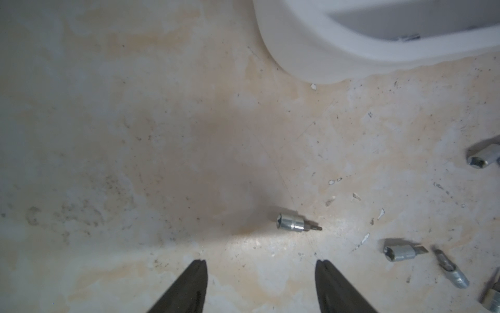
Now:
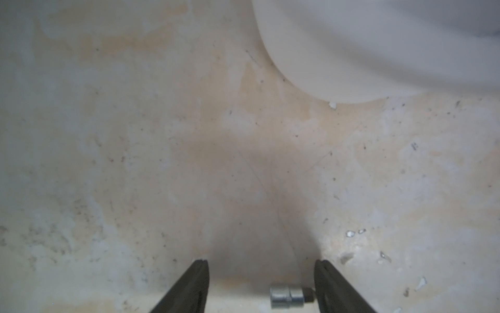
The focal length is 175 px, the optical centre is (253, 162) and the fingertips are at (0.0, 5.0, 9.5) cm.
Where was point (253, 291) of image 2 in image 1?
[263, 236]
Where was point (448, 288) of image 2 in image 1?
[399, 214]
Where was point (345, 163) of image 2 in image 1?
[324, 130]
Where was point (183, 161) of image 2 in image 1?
[202, 135]
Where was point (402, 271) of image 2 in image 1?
[368, 206]
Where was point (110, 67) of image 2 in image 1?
[135, 61]
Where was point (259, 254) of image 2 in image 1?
[266, 206]
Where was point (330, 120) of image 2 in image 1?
[312, 98]
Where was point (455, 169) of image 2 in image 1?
[397, 129]
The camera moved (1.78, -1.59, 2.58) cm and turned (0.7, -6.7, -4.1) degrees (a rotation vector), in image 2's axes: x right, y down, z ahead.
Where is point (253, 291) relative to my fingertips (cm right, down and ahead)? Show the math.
In image 1: (263, 236)
Lens distortion: small
Without the rotation = (263, 236) rotated by (-0.7, 6.7, 4.1) degrees = (278, 241)
Disparity in y = 241 − 291 = -50 px
Pixels from centre = 241 − 162 = 79 px
Depth = (focal length × move down − pixels from centre × move ahead) / disparity = (175 × (-1.59) − 79 × 2.58) / (-50) = (-278.25 − 203.82) / (-50) = -482.07 / (-50) = 9.6 cm
Right of the camera ≈ 0.0 cm
Down from the camera ≈ 6.7 cm
From the fingertips = (right, down, depth) − fingertips = (0.0, 6.7, 9.6) − (0.0, 5.0, 9.5) = (0.0, 1.7, 0.1) cm
Would the fingertips close on that exact spot? maybe
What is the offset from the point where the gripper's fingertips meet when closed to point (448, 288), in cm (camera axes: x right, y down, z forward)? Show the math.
In image 1: (399, 214)
Lens distortion: small
Without the rotation = (399, 214) rotated by (-0.7, 6.7, 4.1) degrees = (434, 235)
Disparity in y = 235 − 288 = -53 px
Pixels from centre = 235 − 162 = 73 px
Depth = (focal length × move down − pixels from centre × move ahead) / disparity = (175 × (-1.59) − 73 × 2.58) / (-53) = (-278.25 − 188.34) / (-53) = -466.59 / (-53) = 8.8 cm
Right of the camera ≈ 9.9 cm
Down from the camera ≈ 5.9 cm
From the fingertips = (right, down, depth) − fingertips = (9.9, 5.9, 8.8) − (0.0, 5.0, 9.5) = (9.9, 0.9, -0.7) cm
Would the fingertips close on that exact spot? no
